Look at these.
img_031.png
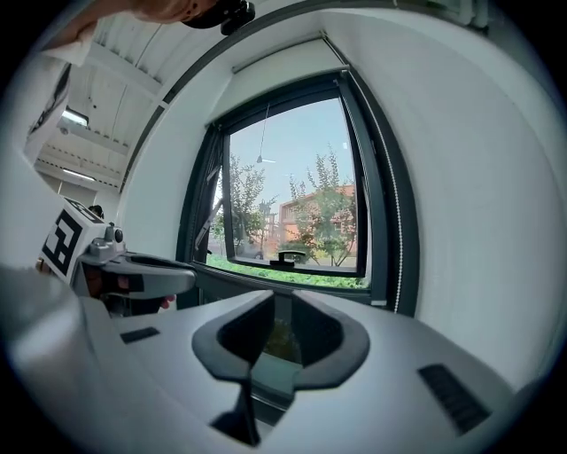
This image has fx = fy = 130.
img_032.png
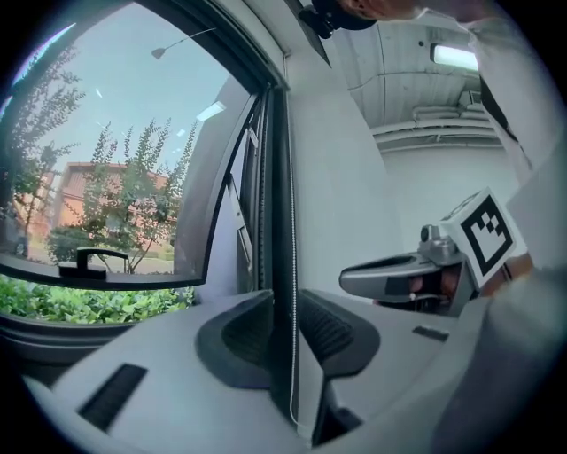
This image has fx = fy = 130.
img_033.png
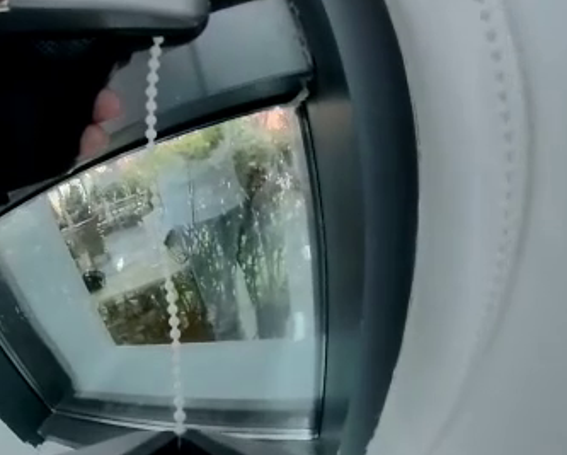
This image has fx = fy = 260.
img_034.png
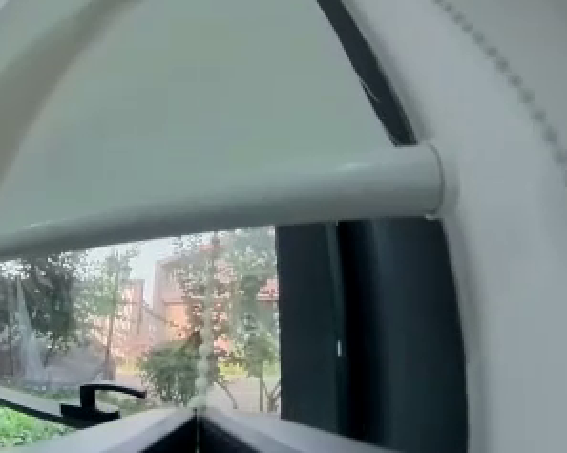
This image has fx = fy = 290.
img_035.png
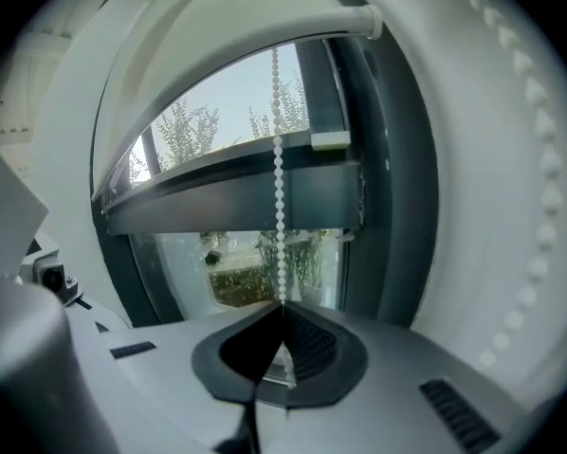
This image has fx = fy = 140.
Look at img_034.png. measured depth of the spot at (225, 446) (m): 0.076
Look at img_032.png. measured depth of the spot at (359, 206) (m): 0.263
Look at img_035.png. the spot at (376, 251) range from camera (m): 0.097
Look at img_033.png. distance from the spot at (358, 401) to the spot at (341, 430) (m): 0.064
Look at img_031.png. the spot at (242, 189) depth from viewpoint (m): 0.665
